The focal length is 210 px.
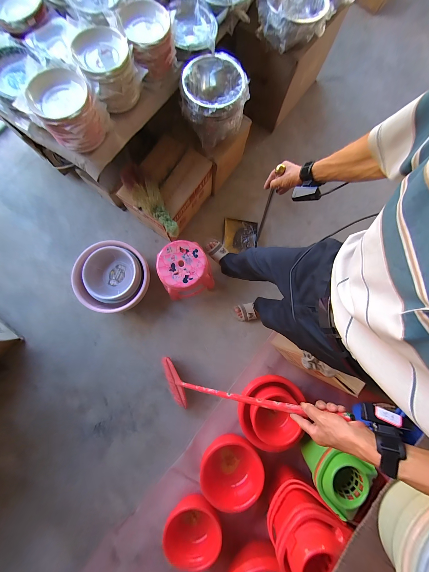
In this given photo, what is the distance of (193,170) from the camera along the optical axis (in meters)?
1.060

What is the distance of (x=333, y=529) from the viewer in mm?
842

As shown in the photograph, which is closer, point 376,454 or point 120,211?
point 376,454

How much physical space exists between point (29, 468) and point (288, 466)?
59.12 inches

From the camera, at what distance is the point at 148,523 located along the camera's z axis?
115.0cm

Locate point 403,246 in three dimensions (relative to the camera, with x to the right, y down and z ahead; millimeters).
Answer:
(217, -46, 237)

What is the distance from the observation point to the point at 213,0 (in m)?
0.899

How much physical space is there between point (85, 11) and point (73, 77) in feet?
0.951

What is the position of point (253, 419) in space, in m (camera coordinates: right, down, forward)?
(0.199, 0.689, 1.060)

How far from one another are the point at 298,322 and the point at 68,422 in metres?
1.441

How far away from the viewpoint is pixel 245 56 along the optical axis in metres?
1.103

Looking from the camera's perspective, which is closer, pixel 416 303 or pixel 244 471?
pixel 416 303

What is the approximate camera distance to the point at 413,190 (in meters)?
0.228

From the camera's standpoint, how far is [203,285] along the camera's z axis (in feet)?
3.942

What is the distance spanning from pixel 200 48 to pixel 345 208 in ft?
3.681

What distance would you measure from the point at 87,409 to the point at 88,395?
0.076 meters

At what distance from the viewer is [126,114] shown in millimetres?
840

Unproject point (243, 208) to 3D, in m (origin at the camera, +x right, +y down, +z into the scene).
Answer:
(0.207, -0.551, 1.457)

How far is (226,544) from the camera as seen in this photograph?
1.091 m

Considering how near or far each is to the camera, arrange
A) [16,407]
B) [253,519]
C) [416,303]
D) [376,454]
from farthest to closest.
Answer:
[16,407] > [253,519] > [376,454] > [416,303]

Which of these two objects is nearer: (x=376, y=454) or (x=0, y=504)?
(x=376, y=454)

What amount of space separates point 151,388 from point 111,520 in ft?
2.366

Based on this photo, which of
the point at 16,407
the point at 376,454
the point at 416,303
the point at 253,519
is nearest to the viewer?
the point at 416,303
